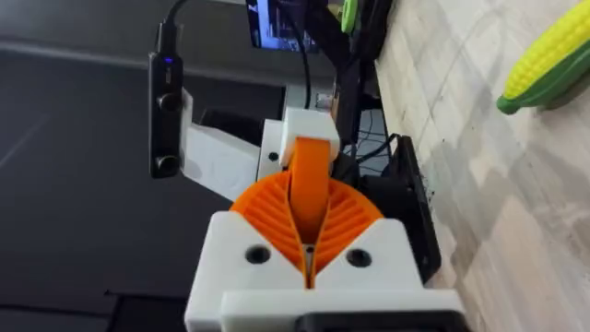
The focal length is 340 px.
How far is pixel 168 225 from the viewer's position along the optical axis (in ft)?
6.896

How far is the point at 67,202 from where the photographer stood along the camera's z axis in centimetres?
215.5

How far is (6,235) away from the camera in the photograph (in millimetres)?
1974

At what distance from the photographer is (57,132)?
2567mm

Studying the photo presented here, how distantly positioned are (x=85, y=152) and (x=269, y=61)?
1765 mm

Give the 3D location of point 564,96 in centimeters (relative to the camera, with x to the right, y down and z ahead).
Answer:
(17.3, -4.2, 22.0)

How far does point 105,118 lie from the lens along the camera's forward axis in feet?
8.904

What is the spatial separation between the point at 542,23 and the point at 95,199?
97.57 inches

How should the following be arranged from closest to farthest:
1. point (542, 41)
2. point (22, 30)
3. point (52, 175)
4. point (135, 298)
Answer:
point (542, 41), point (135, 298), point (52, 175), point (22, 30)

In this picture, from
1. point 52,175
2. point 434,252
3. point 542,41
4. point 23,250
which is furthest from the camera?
point 52,175

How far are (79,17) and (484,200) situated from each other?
3687 mm

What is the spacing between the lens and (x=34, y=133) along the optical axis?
8.333ft

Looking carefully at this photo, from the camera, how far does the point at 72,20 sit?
9.942 ft

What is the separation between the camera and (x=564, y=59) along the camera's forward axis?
0.628 ft

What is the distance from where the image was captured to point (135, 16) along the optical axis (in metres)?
2.962

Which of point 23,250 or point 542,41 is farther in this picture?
point 23,250

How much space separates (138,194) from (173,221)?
34.4cm

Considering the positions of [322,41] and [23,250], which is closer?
[322,41]

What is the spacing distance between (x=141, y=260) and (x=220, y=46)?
2089 mm

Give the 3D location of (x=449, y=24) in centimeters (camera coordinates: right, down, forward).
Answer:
(17.8, -16.2, 40.0)

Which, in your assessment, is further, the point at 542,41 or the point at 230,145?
the point at 230,145

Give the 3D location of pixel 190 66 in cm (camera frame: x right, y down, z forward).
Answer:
(-108.9, -93.8, 336.7)

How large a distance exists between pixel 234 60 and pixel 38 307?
2437mm
